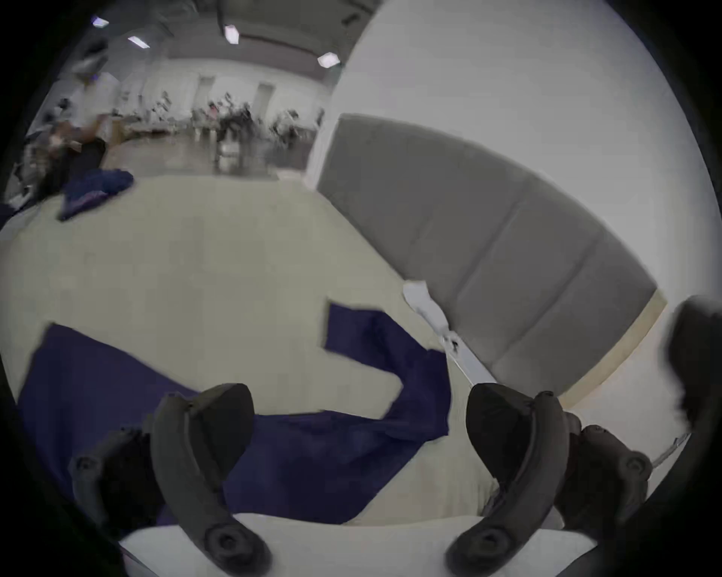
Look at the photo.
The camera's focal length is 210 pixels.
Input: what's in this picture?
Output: a gripper's dark fingers are over a pale bed with a navy blue garment spread on it, next to a grey padded panel, with a big room and people in the background.
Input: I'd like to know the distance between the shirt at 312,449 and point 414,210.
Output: 20.8in
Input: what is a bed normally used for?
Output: it's for sleeping or resting on.
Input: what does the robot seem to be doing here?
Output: probably handling or folding clothes
